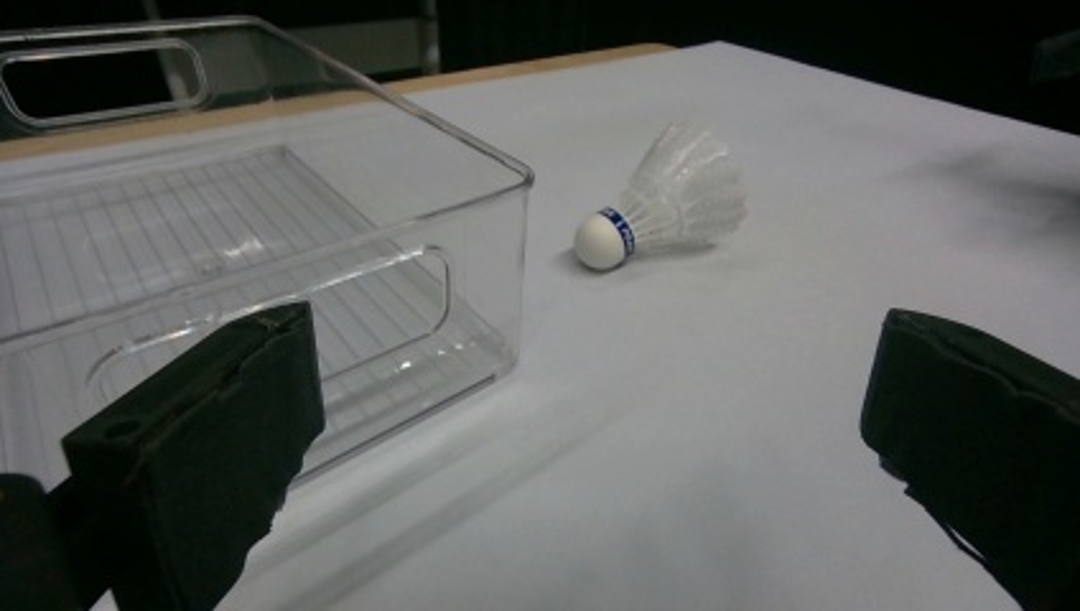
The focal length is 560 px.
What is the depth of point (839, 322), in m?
0.250
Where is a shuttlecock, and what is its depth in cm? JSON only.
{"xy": [668, 194], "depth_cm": 26.1}
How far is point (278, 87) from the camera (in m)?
0.326
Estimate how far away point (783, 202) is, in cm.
34.5
